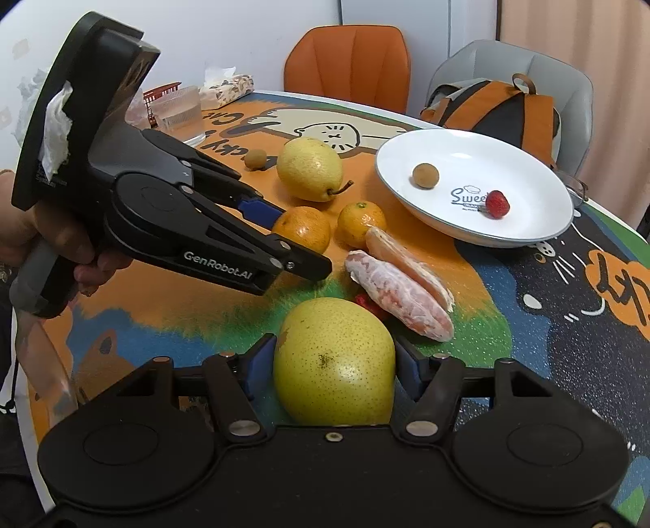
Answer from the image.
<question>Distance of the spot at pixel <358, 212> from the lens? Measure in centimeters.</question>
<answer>23.3</answer>
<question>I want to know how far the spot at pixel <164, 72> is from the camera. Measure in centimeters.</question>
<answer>68.5</answer>
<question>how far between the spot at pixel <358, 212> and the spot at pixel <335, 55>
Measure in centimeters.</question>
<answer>104.6</answer>
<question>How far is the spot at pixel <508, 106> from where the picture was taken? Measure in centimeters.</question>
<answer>53.7</answer>
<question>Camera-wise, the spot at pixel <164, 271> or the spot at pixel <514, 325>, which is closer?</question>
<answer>spot at pixel <514, 325></answer>
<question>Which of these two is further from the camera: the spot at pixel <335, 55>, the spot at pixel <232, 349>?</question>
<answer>spot at pixel <335, 55></answer>
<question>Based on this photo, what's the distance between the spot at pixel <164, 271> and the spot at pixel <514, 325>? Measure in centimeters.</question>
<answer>29.8</answer>
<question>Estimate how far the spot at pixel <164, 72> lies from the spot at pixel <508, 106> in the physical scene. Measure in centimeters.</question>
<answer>96.3</answer>
